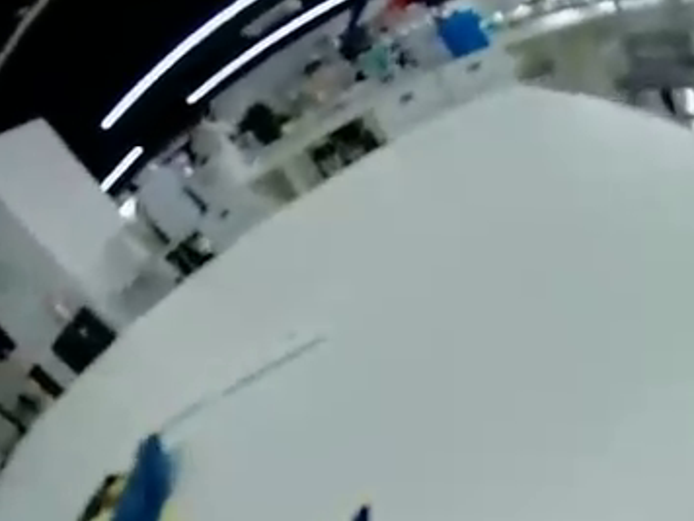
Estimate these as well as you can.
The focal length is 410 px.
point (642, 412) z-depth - 15 centimeters
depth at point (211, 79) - 582 centimeters
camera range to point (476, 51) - 202 centimeters
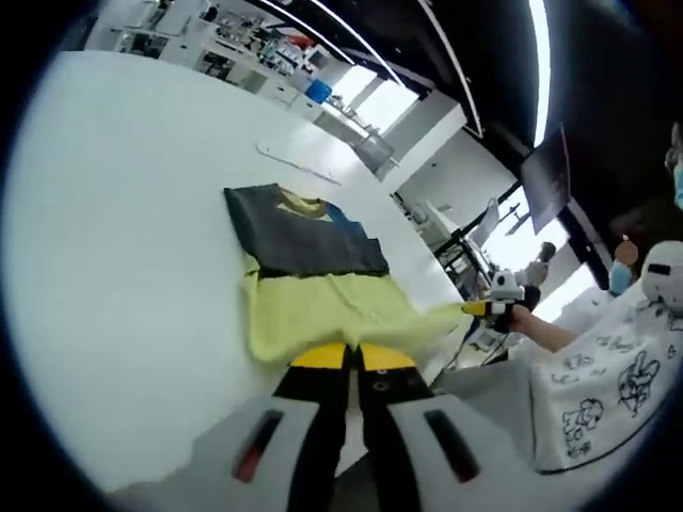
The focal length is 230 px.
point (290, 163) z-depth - 53 centimeters
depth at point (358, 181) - 85 centimeters
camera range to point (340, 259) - 39 centimeters
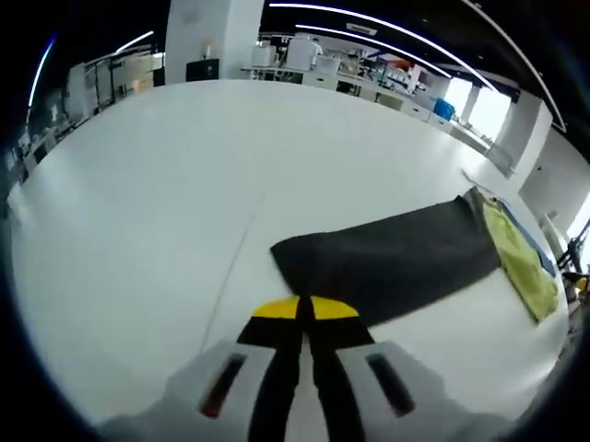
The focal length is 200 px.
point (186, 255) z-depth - 14 centimeters
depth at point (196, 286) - 12 centimeters
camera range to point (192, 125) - 32 centimeters
